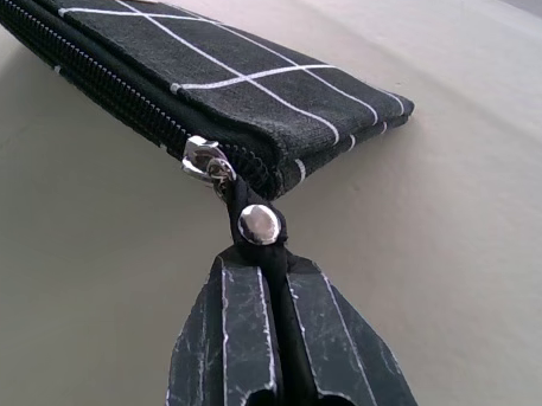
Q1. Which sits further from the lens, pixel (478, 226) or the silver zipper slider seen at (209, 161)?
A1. pixel (478, 226)

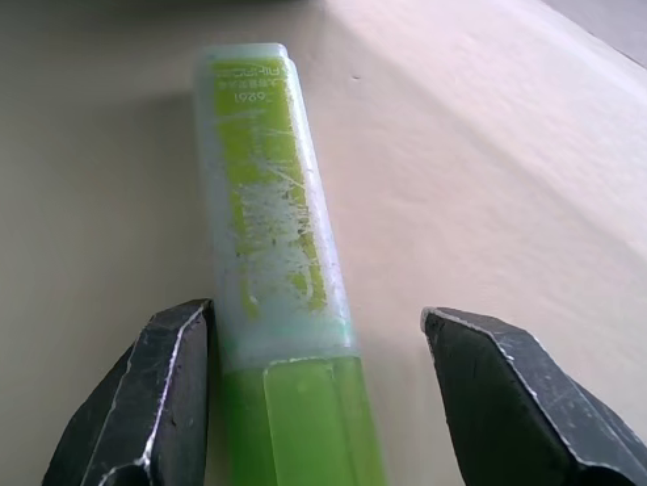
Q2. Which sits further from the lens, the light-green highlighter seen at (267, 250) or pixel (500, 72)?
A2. pixel (500, 72)

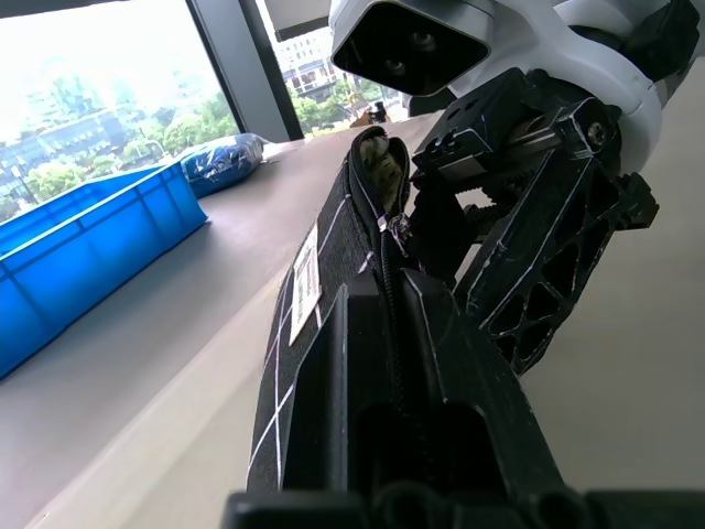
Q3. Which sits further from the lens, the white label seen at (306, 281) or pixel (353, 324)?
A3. the white label seen at (306, 281)

